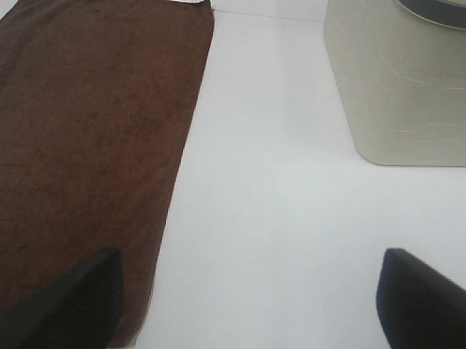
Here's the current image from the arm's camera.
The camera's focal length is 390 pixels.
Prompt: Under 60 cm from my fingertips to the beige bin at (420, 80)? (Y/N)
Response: Y.

